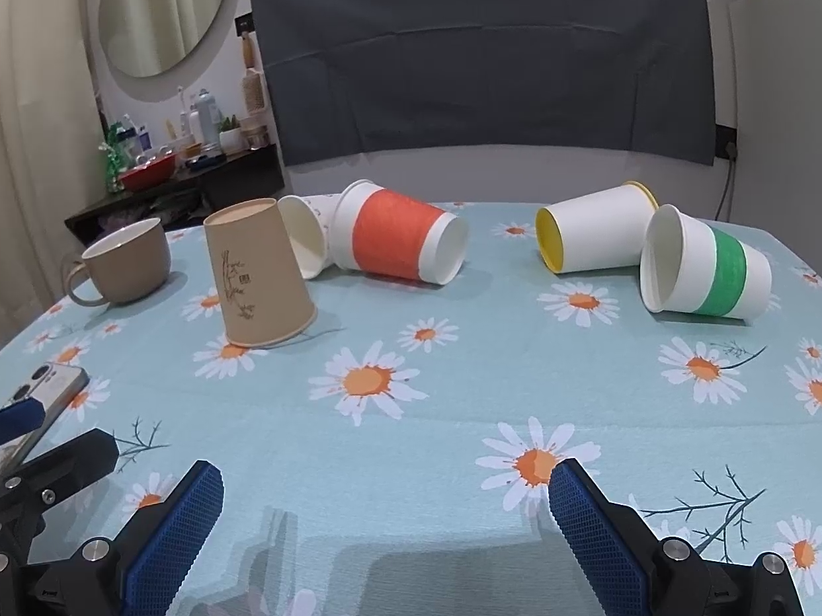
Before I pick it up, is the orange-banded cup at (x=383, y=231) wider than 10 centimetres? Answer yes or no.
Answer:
No.
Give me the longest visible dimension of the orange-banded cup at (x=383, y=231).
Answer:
10.4 centimetres.
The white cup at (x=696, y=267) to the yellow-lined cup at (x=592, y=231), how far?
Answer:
8.8 centimetres.
